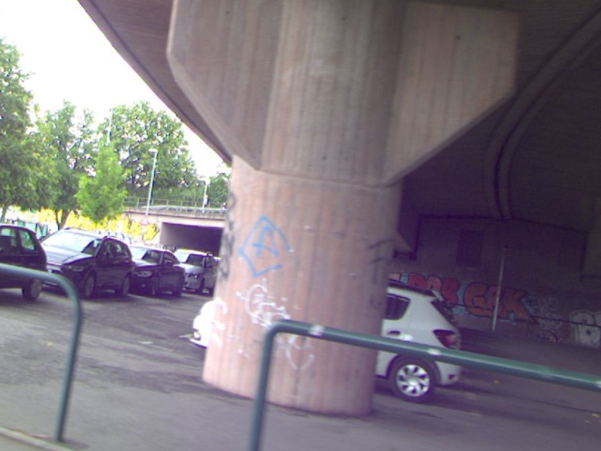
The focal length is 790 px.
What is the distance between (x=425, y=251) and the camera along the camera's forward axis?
44.2 metres

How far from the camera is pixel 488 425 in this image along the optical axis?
10722mm

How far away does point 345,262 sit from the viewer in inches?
347

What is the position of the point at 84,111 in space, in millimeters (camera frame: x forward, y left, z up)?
(68731, 19307, 9939)

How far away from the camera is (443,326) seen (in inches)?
466

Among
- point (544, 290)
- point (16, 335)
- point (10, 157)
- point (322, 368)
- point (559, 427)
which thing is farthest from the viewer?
point (544, 290)

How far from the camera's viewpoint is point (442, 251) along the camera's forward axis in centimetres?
4409

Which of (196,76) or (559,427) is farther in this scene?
(559,427)

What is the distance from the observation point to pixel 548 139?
1032 inches

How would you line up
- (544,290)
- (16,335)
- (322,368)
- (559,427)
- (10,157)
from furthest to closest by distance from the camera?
(544,290), (10,157), (559,427), (16,335), (322,368)

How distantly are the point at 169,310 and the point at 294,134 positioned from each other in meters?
11.0

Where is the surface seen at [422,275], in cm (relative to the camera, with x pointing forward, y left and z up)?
(4414, -619, -254)

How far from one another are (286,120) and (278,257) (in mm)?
1445

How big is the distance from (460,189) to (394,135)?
90.4 ft

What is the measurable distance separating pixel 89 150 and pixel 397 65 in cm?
6019

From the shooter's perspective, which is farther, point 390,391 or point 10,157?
point 10,157

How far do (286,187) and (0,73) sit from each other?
21.6 m

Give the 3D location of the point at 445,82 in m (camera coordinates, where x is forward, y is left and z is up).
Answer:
(9.15, -1.53, 1.50)

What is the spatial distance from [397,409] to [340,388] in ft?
7.37

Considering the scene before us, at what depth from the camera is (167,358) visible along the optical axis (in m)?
11.1

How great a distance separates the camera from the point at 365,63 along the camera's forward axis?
889 cm

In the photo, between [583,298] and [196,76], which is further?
[583,298]

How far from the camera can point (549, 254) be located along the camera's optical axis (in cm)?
4324
